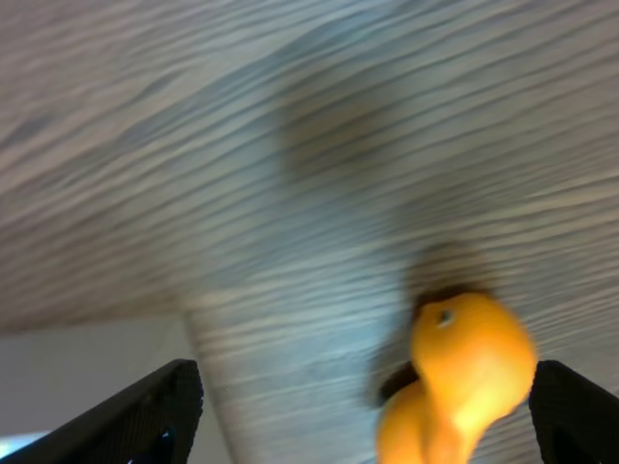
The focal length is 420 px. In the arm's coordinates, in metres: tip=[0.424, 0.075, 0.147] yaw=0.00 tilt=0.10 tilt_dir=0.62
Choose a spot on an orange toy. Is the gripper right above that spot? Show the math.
Orange toy: pixel (472, 347)
Spot straight below the gripper: (337, 194)
Offset right in the image ≈ 0.067 m
Offset up in the image ≈ -0.067 m
Image right, in the arm's axes = (cos(yaw), sin(yaw)) = (cos(0.00), sin(0.00)) = (1.000, 0.000)
Image up, in the arm's axes = (-sin(yaw), cos(yaw)) = (0.000, 1.000)
Move = offset right * image right + offset up * image up = 0.067 * (1.000, 0.000) + (-0.067) * (0.000, 1.000) = (0.067, -0.067) m
Target = tip + move = (0.424, 0.075) + (0.067, -0.067) = (0.491, 0.008) m
Length of the move = sqrt(0.067^2 + (-0.067)^2) = 0.095 m
Lined up (within 0.02 m)? 0.095 >= 0.02, so no
